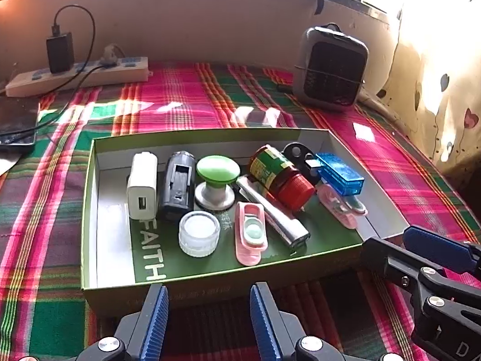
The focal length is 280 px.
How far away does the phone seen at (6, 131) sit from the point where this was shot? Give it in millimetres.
~250 millimetres
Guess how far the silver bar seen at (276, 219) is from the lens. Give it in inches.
~8.2 inches
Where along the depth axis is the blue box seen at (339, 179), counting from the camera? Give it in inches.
~8.5 inches
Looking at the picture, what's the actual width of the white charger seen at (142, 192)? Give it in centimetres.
~2.0 centimetres
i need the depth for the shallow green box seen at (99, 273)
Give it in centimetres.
~17.2 centimetres
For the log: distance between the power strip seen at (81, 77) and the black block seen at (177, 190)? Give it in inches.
~12.8 inches
